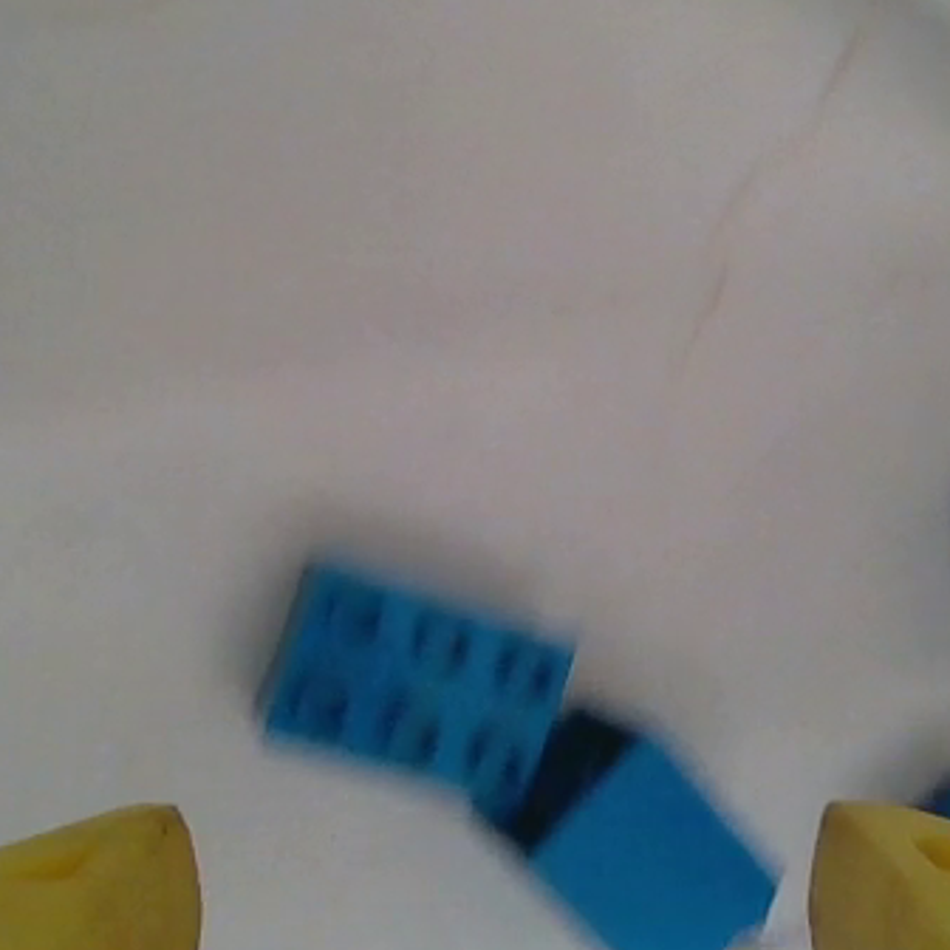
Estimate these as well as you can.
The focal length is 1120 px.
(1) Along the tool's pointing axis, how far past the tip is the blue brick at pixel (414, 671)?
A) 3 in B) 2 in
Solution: A)
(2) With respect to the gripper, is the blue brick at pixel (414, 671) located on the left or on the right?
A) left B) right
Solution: A)
